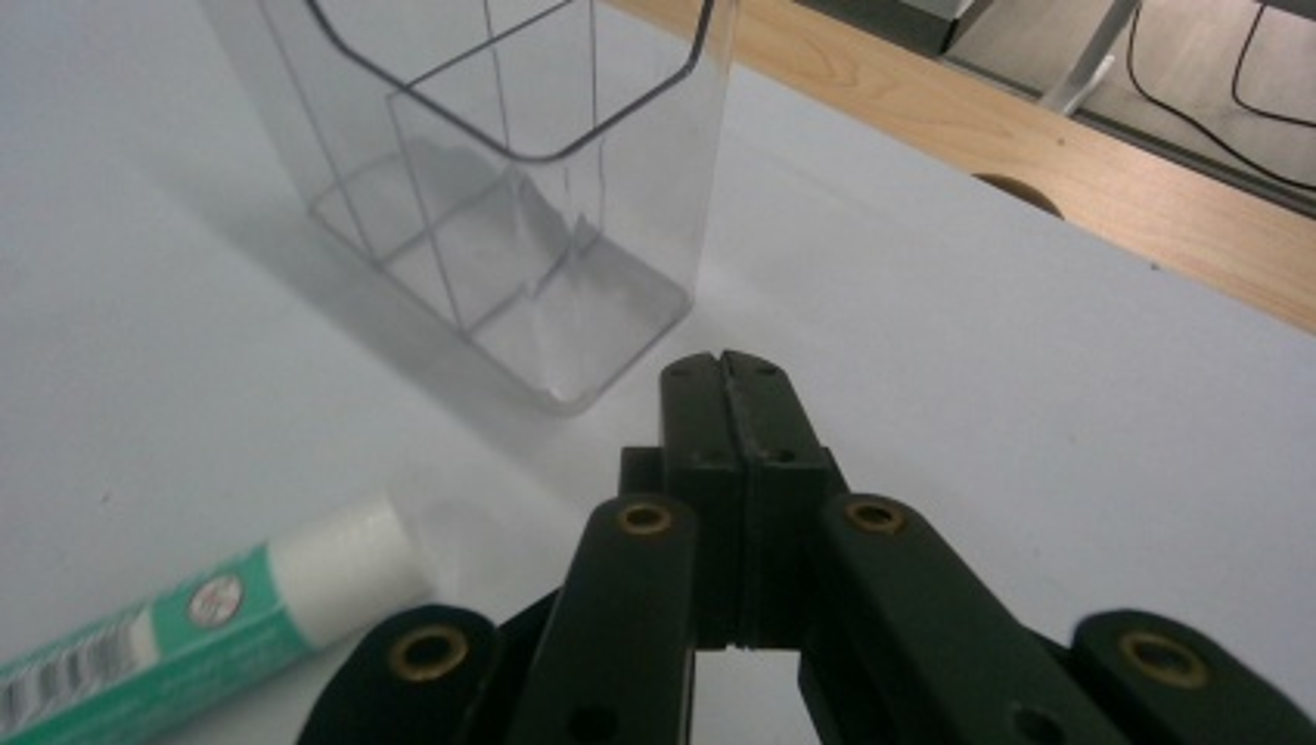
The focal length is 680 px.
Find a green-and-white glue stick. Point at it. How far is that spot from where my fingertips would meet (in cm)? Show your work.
Where the fingertips would meet: pixel (709, 423), depth ≈ 11.2 cm
Green-and-white glue stick: pixel (162, 659), depth ≈ 12.4 cm
Forward = object depth - fingertip depth = 12.4 - 11.2 = 1.2 cm
Right of the fingertips ≈ -10.0 cm
Down from the fingertips ≈ 4.5 cm
Distance = sqrt(forward^2 + right^2 + down^2) = sqrt(1.2^2 + (-10.0)^2 + 4.5^2) = 11.0 cm
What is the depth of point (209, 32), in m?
0.282
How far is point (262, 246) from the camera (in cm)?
21.5
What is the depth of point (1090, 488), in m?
0.181
